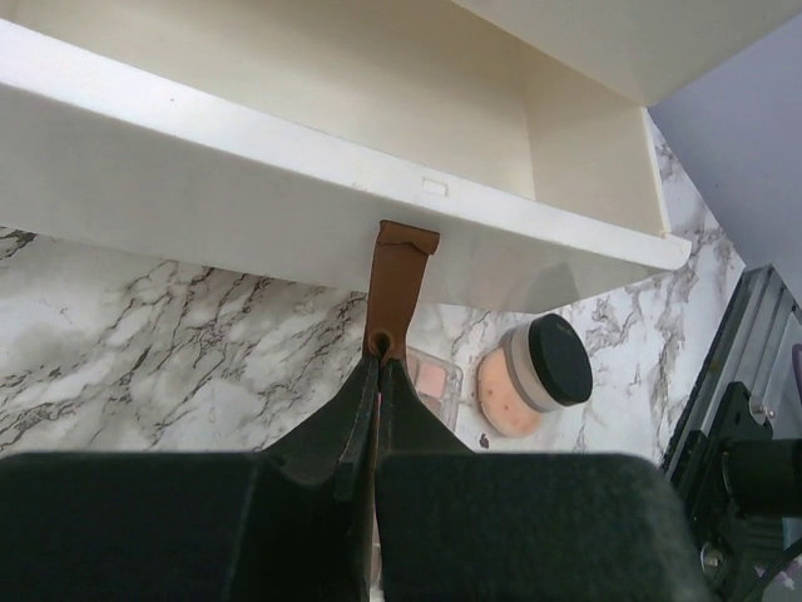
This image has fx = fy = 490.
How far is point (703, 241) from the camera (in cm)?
54.9
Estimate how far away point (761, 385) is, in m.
0.525
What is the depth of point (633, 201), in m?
0.212
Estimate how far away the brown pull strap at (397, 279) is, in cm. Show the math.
True size ≈ 3.8 cm
Edge pixels: (377, 355), (411, 227)
Size in pixels = sqrt((411 - 377)^2 + (355 - 227)^2) = 132 px
Distance from the camera = focal length * true size / size in pixels = 490 * 3.8 / 132 = 14.1 cm
